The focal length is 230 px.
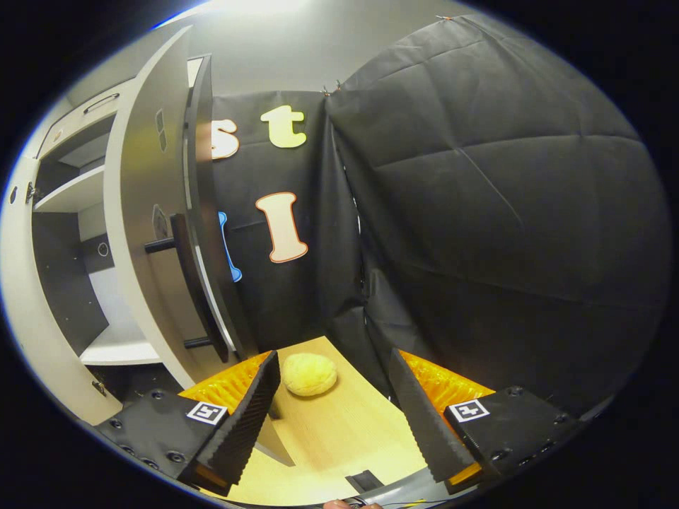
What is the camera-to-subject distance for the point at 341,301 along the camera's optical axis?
1.01 m

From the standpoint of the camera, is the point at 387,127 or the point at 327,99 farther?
the point at 327,99

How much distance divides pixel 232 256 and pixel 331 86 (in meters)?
1.14

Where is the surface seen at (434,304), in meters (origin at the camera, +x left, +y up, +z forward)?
(-0.330, -0.193, 0.726)

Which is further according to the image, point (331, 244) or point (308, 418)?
point (331, 244)

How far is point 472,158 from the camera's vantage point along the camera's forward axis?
1.457 ft

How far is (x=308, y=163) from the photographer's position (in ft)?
3.04

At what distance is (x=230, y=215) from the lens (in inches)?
30.33

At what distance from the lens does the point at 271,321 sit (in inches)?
34.27

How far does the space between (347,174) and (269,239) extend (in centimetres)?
46.4

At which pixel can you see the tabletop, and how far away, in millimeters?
[332,431], 448 millimeters

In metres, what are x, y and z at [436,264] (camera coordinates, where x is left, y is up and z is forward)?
(-0.304, -0.033, 0.675)

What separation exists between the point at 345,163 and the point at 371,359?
105.0 cm

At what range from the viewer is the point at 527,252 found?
0.39 m

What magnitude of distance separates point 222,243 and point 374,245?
0.61 m

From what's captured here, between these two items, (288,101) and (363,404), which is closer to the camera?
(363,404)

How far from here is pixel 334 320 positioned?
101.9 centimetres

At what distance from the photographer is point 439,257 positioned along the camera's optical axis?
650 millimetres
